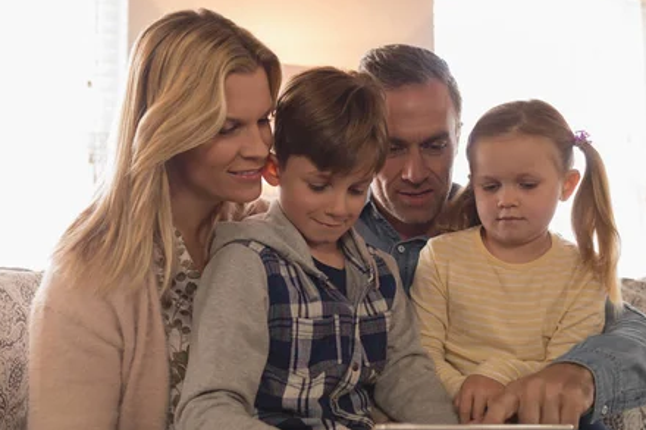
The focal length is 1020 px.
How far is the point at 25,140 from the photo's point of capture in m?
3.20

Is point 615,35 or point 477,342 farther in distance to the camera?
point 615,35

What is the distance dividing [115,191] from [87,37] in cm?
199

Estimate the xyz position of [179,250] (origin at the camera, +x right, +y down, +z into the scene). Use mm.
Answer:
(-211, 52, 1500)

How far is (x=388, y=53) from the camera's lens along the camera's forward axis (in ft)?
7.01

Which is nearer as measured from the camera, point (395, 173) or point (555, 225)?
point (395, 173)

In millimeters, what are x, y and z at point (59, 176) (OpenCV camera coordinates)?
(-834, -121, 3233)

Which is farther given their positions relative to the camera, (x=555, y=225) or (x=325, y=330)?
(x=555, y=225)

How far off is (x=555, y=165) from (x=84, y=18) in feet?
6.65

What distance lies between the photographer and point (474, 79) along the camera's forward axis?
4.09 m

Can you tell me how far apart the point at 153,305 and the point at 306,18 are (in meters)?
2.23

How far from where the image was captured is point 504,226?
171cm

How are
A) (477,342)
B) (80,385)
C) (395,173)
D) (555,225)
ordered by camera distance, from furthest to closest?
(555,225), (395,173), (477,342), (80,385)

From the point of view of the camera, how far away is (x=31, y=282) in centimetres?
175

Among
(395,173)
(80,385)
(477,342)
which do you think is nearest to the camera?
(80,385)

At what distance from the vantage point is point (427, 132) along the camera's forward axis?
2.01 metres

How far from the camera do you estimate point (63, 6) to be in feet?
10.7

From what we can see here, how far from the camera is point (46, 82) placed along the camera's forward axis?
323 centimetres

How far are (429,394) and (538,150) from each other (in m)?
0.46

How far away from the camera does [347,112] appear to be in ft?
4.78

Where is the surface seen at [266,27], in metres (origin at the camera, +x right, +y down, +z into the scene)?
(-0.19, -0.62, 3.40)

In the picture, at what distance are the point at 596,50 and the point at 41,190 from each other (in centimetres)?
249

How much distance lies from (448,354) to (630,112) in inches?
121
